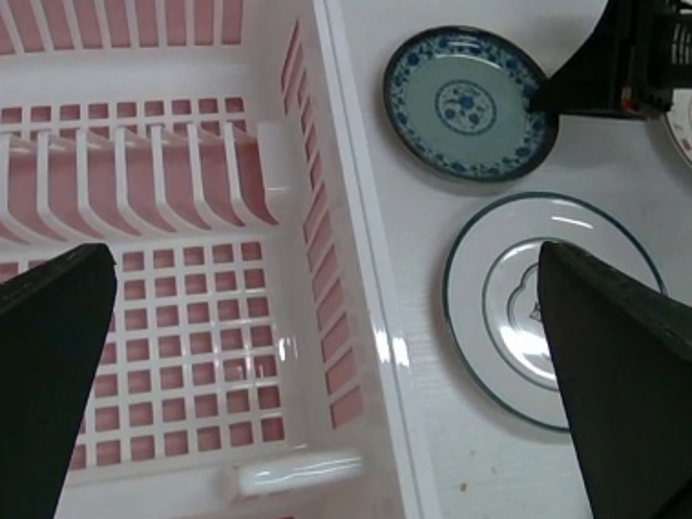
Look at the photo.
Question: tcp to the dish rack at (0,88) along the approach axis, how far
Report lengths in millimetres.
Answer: around 291 millimetres

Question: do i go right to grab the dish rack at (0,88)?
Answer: nope

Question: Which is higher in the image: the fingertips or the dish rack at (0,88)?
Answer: the dish rack at (0,88)

